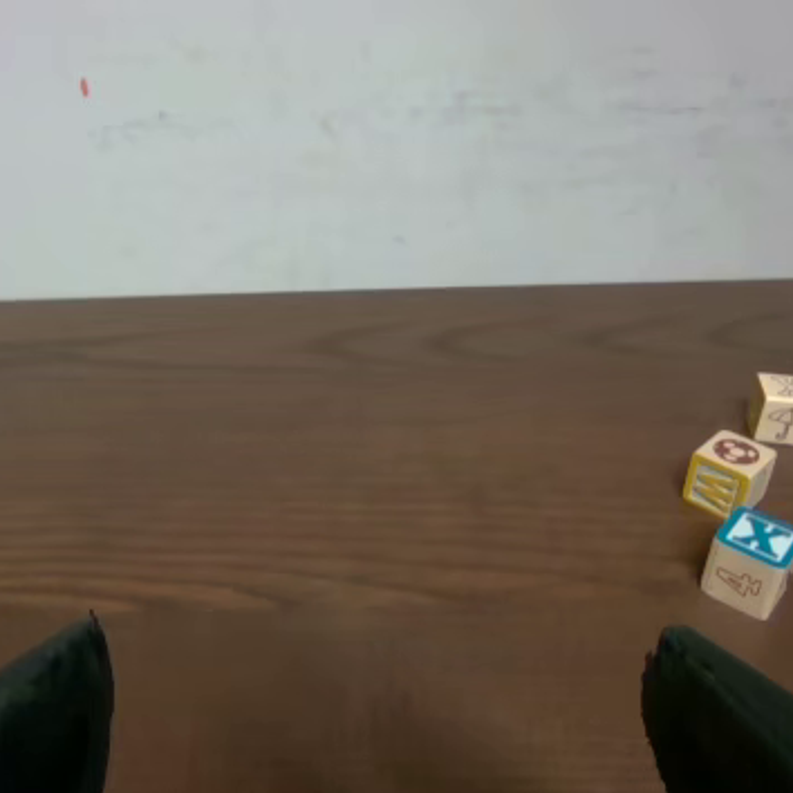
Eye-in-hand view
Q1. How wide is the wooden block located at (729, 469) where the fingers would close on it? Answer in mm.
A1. Around 36 mm, I'd say.

